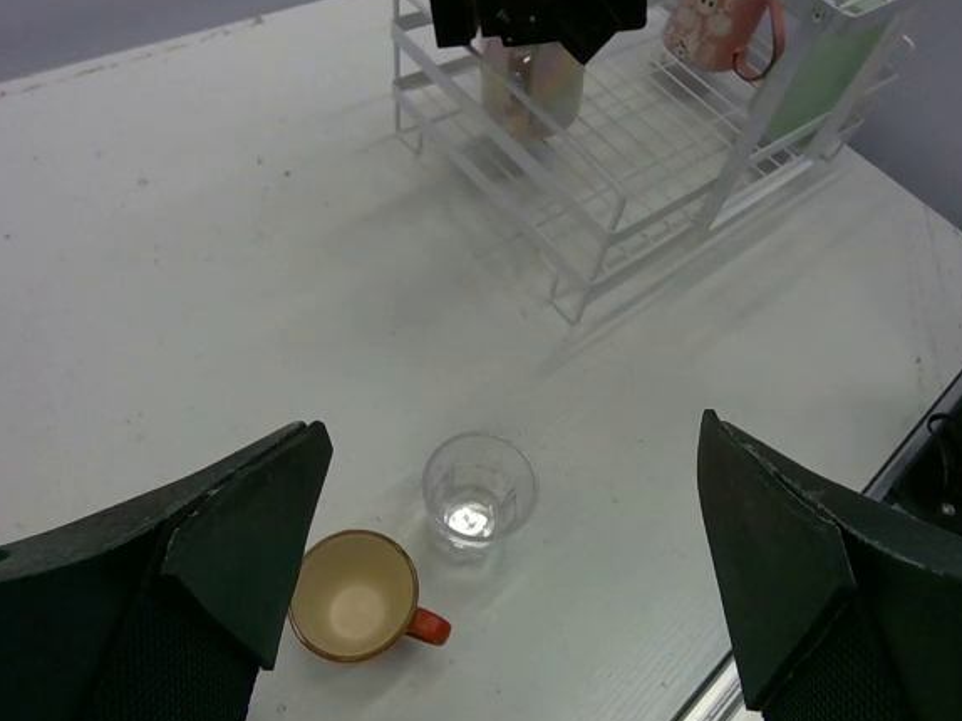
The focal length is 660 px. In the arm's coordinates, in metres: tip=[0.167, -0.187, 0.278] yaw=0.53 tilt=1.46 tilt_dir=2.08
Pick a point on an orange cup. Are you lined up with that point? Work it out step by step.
Orange cup: pixel (356, 591)
Where the gripper would land if it went straight down: (437, 680)
Offset right in the image: about -0.047 m
Offset up in the image: about 0.032 m
Image right, in the arm's axes = (cos(yaw), sin(yaw)) = (cos(0.53), sin(0.53)) = (0.863, 0.506)
Image up, in the arm's axes = (-sin(yaw), cos(yaw)) = (-0.506, 0.863)
Move = offset right * image right + offset up * image up = -0.047 * (0.863, 0.506) + 0.032 * (-0.506, 0.863) = (-0.057, 0.004) m
Target = tip + move = (0.167, -0.187) + (-0.057, 0.004) = (0.110, -0.183) m
Distance to move = sqrt((-0.057)^2 + 0.004^2) = 0.057 m
Lined up (within 0.02 m)? 0.057 >= 0.02, so no
